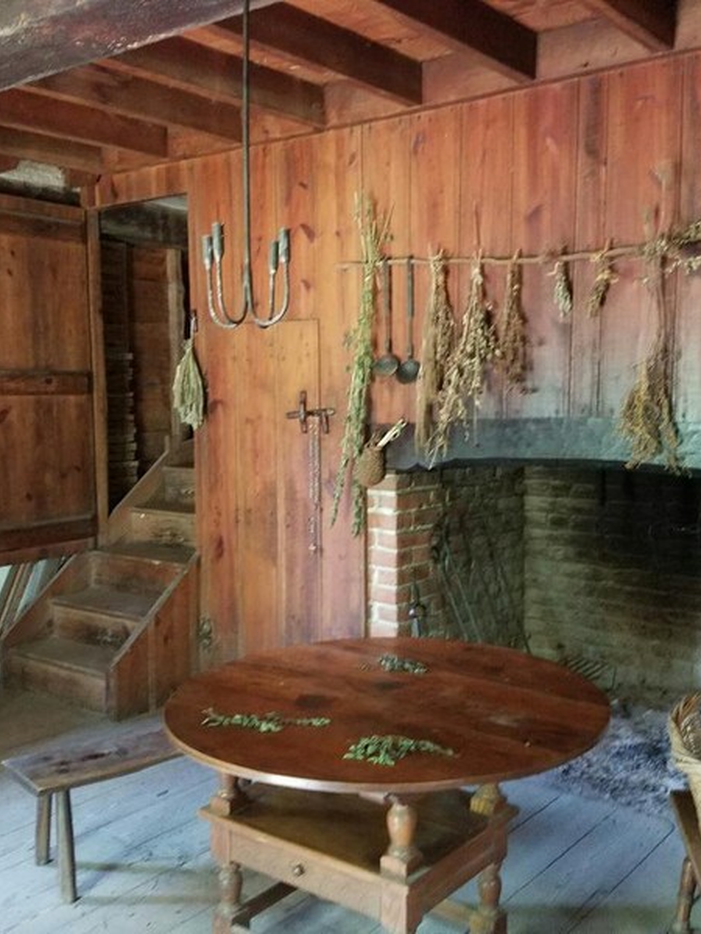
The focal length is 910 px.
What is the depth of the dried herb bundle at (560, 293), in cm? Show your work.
Edges: (557, 259), (566, 320)
True size ≈ 18.9 cm
Size in pixels = sqrt((566 - 557)^2 + (320 - 259)^2) = 62 px
Distance = focal length * true size / size in pixels = 910 * 18.9 / 62 = 277.4 cm
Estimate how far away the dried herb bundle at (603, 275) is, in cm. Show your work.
Edges: (605, 245), (598, 313)
True size ≈ 20.3 cm
Size in pixels = sqrt((605 - 598)^2 + (313 - 245)^2) = 68 px
Distance = focal length * true size / size in pixels = 910 * 20.3 / 68 = 271.7 cm
